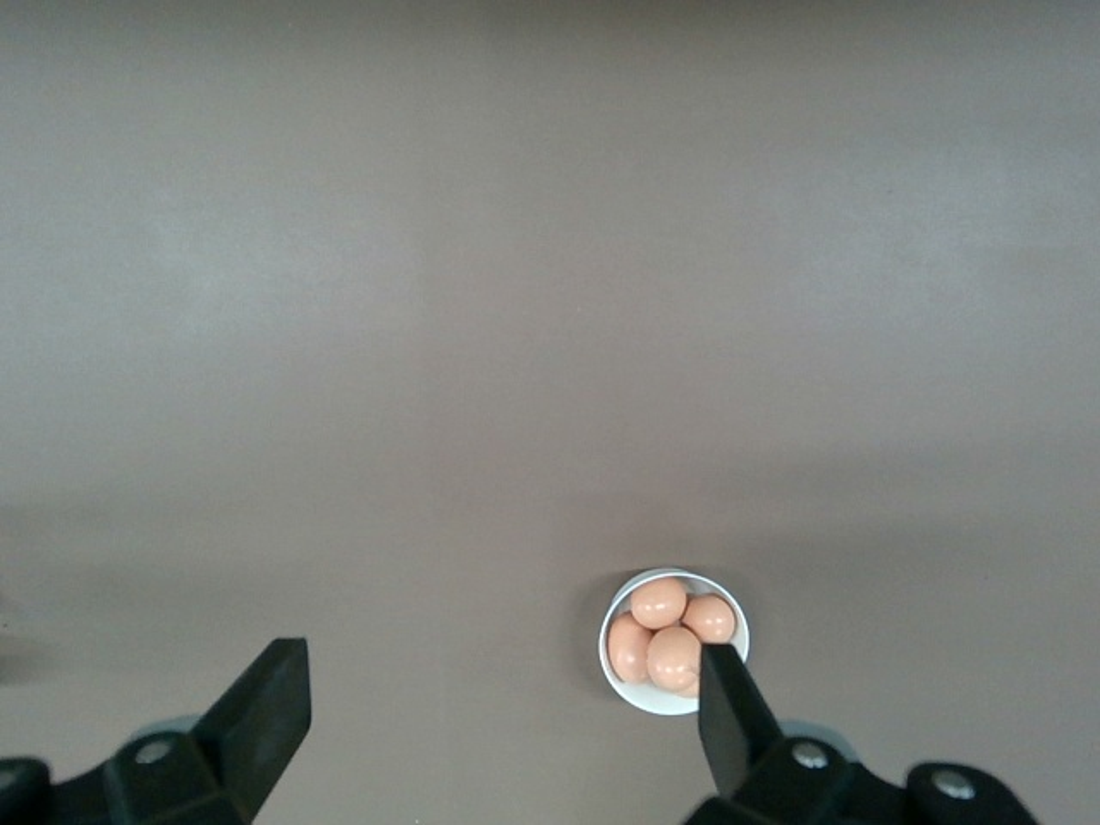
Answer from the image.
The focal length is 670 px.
Q1. To grasp the egg located at 659,602, what opening width is needed in centimeters?
A1. 4.6 centimetres

Q2. Guess how far the bowl located at 647,696 is from the lens. Report lengths in centimeters.
A2. 52.5 centimetres

Q3. Checking: how far is the egg located at 659,602 from my camera right now in centimeters?
A3. 51.3 centimetres

